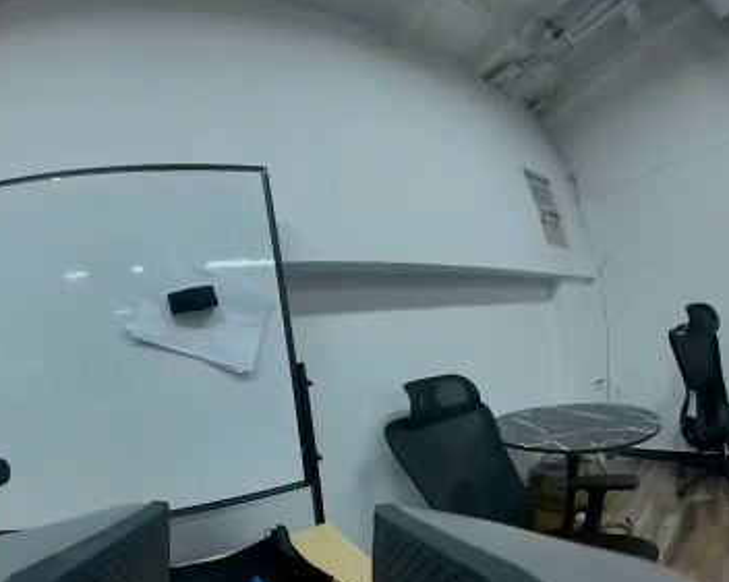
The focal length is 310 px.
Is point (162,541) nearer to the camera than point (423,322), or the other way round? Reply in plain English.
Closer: point (162,541)
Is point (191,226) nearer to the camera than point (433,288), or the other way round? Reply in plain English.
Closer: point (191,226)
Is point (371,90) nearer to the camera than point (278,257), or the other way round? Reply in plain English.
Closer: point (278,257)
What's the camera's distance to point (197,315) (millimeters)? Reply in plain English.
Around 629 mm.
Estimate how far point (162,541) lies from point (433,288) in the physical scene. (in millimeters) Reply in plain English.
About 1468 mm.
